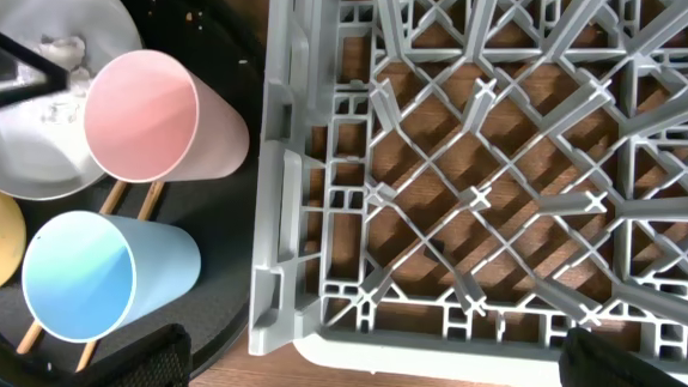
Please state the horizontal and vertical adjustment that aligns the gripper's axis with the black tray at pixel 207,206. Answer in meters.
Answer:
Left 0.133 meters and down 0.059 meters
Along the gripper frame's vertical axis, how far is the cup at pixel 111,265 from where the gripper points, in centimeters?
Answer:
Down 8.6 centimeters
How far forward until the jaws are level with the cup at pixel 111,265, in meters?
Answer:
0.164 meters
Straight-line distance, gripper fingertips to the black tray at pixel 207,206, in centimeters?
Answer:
25.3 centimeters
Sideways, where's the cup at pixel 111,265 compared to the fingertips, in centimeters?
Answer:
Left 19.2 centimeters
